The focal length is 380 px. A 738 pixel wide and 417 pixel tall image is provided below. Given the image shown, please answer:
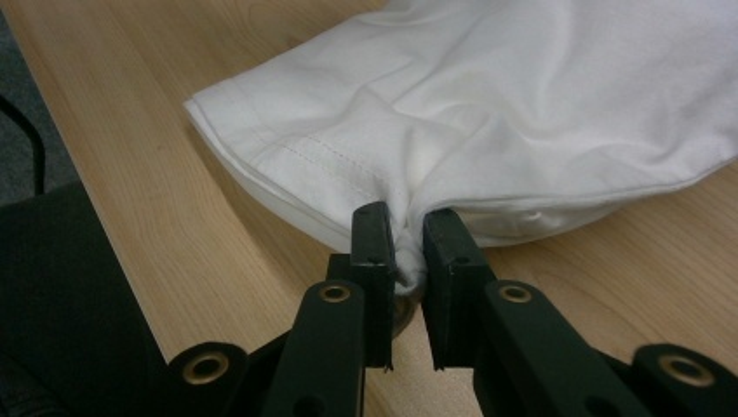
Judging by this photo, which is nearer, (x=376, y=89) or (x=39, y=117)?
(x=376, y=89)

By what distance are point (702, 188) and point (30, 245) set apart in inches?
15.28

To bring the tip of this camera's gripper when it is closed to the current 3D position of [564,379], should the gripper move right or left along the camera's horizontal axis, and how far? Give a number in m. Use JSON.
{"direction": "right", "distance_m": 0.018}

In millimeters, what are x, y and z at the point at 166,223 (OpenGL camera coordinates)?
(-87, -6, -163)

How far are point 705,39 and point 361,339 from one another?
171 millimetres

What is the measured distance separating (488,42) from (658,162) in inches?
3.24

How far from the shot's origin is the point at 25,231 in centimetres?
25.3

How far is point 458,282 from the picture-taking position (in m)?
0.076

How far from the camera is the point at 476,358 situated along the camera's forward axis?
0.077m

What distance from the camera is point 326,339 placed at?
0.060 metres

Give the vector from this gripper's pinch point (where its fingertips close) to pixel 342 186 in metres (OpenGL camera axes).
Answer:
(-0.017, 0.015, -0.004)

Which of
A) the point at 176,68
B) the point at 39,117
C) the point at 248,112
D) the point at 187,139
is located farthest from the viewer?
the point at 39,117

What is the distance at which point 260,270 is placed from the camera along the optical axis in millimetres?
154

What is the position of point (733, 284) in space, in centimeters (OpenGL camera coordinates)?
(14.9, -3.1, -15.3)

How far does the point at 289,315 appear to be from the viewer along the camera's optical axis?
145 millimetres

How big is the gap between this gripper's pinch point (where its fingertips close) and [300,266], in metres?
0.058

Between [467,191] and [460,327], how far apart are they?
0.040m

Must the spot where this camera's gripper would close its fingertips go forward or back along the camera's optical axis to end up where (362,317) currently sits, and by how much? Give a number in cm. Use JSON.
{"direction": "back", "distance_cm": 4.7}

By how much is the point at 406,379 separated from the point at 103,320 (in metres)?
0.199

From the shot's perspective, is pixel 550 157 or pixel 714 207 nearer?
pixel 550 157

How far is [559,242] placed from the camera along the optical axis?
0.529ft

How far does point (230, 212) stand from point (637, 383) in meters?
0.151

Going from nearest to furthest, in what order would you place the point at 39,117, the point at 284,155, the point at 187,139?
1. the point at 284,155
2. the point at 187,139
3. the point at 39,117

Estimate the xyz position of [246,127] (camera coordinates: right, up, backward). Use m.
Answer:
(-0.049, 0.033, -0.153)

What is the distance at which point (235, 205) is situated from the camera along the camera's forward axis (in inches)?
6.60

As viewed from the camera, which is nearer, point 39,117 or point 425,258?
point 425,258

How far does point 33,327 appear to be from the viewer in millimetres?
224
